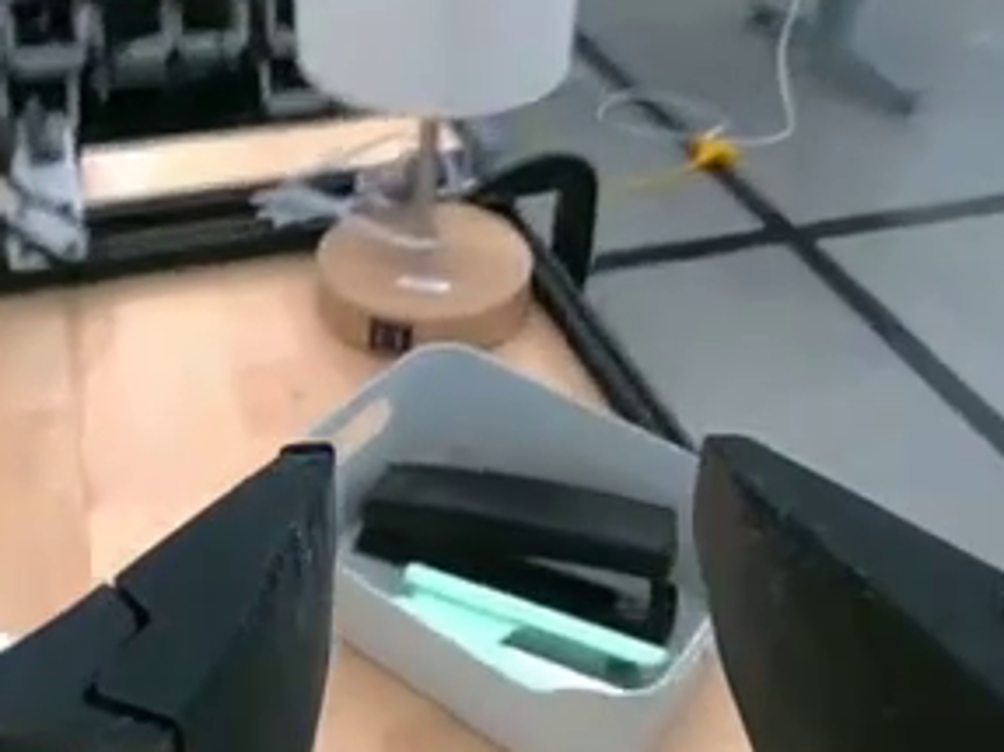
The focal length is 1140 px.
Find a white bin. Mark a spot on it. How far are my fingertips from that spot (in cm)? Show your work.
Where the fingertips would meet: pixel (514, 484), depth ≈ 10.9 cm
White bin: pixel (449, 407), depth ≈ 57.3 cm
Ahead = object depth - fingertip depth = 57.3 - 10.9 = 46.4 cm
Right of the fingertips ≈ 1.2 cm
Down from the fingertips ≈ 4.0 cm
Straight-line distance = √(ahead² + right² + down²) = √(46.4² + 1.2² + 4.0²) = 46.6 cm
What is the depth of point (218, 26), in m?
2.393
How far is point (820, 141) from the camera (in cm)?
284.5
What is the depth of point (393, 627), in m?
0.486
